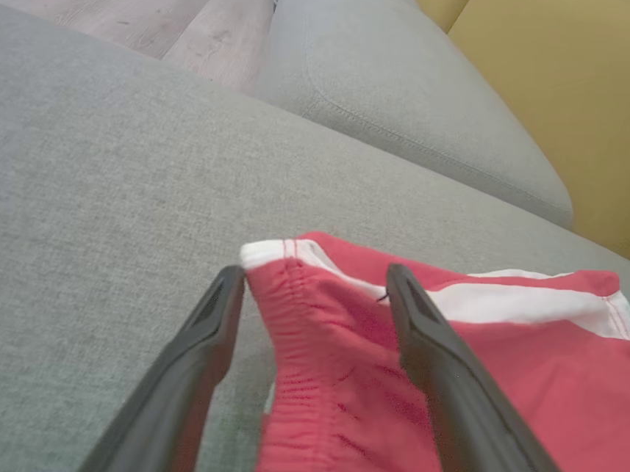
**For this image, determine the depth of the surface at (548, 68). [centimeters] Digits only.**
84.9

**For this image, determine the depth of the surface at (359, 9). [centimeters] Digits only.**
77.5

**For this image, determine the depth of the surface at (200, 250). [centimeters] Digits only.**
15.7

**For this image, determine the depth of the surface at (183, 227). [centimeters] Digits only.**
16.2

**For this image, determine the depth of the surface at (331, 55). [centimeters] Digits only.**
53.8

